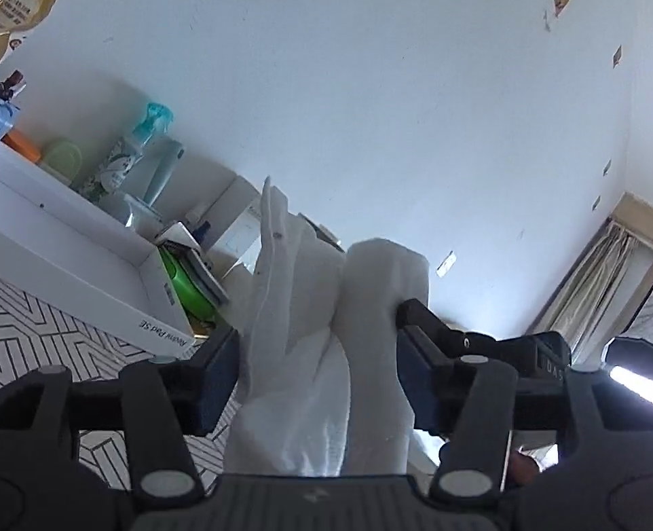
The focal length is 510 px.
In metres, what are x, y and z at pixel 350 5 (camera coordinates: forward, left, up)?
(0.781, -0.043, 0.440)

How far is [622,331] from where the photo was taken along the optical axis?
2.771 metres

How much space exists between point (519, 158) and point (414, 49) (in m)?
0.762

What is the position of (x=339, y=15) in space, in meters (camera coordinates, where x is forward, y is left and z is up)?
(0.779, -0.023, 0.418)

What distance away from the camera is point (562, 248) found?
2.513m

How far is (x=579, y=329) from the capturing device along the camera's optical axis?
278.6cm

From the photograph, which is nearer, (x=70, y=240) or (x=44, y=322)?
(x=44, y=322)

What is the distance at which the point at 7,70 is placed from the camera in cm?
49.1

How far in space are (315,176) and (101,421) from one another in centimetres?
90.2

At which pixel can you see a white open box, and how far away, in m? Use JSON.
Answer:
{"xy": [72, 240], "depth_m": 0.540}

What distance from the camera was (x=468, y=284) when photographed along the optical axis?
5.951 feet

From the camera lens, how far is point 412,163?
1157mm

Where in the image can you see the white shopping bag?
(377, 287)

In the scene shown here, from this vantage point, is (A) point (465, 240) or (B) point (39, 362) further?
(A) point (465, 240)

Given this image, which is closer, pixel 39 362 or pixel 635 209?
pixel 39 362

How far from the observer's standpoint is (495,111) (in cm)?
128.9

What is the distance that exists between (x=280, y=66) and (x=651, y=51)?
1.964m

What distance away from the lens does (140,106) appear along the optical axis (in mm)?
651

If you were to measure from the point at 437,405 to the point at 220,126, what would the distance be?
72.5 cm
